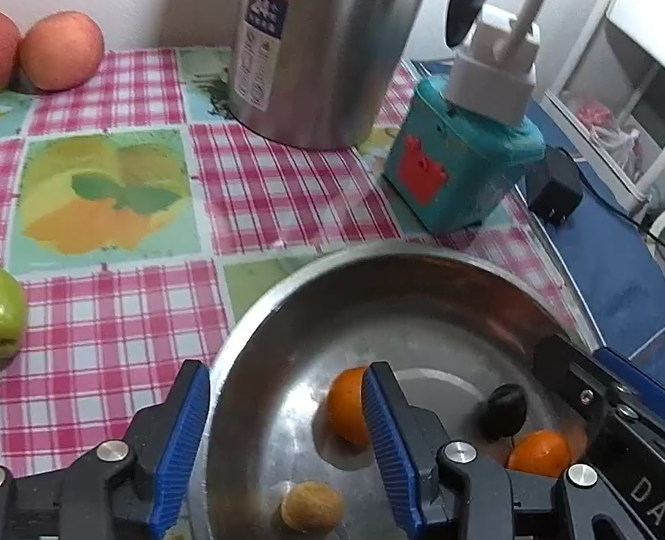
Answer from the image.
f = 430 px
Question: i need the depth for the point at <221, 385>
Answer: Somewhere near 159 mm.

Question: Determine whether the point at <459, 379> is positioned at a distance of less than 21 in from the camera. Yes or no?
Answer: yes

